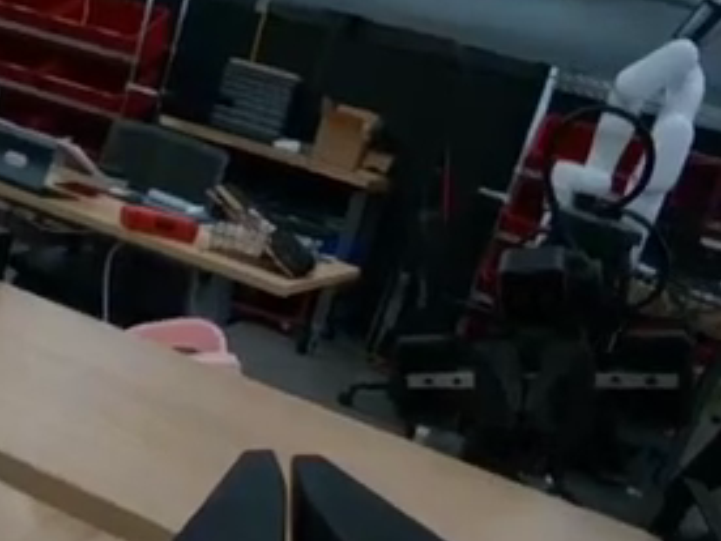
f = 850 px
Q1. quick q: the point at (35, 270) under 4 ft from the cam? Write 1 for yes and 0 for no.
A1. 0

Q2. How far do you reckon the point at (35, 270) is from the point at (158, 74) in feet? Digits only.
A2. 7.8

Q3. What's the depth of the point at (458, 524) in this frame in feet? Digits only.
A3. 1.2

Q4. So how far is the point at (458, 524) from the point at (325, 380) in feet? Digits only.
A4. 11.9

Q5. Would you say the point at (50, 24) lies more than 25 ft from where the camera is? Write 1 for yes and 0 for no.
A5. 0

